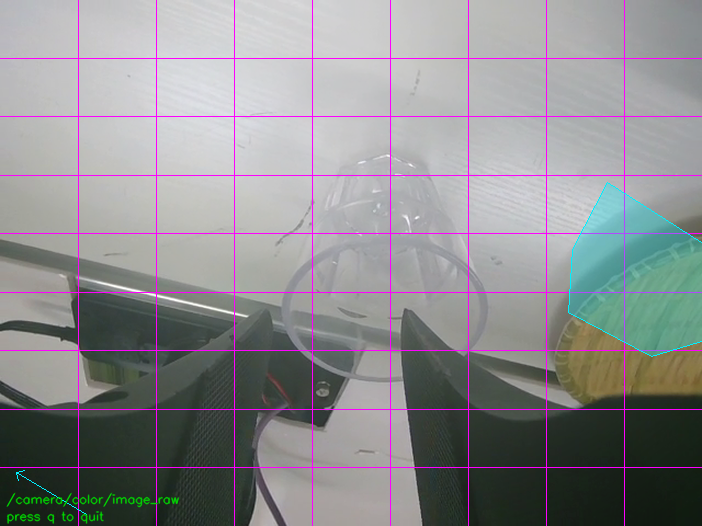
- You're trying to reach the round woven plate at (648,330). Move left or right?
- Right.
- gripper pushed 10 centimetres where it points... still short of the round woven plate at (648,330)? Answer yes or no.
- No.
